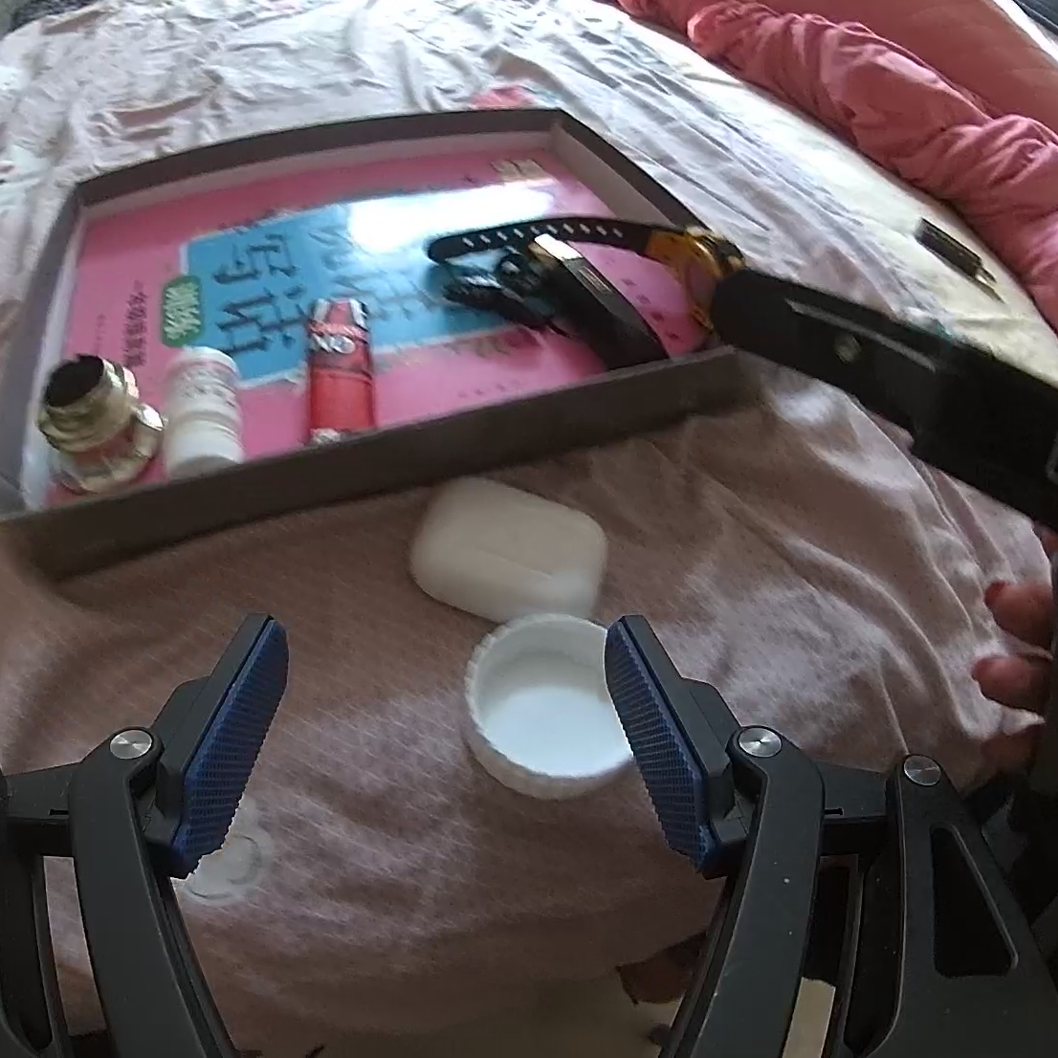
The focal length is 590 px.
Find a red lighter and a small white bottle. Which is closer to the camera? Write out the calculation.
Red lighter: pixel (341, 386), depth ≈ 19.5 cm
Small white bottle: pixel (203, 421), depth ≈ 16.7 cm
Compare the depths: 16.7 < 19.5
Answer: small white bottle
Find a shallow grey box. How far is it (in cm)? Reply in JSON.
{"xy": [70, 538], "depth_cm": 15.0}
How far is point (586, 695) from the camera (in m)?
0.156
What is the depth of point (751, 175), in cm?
35.4
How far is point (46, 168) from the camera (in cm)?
32.0
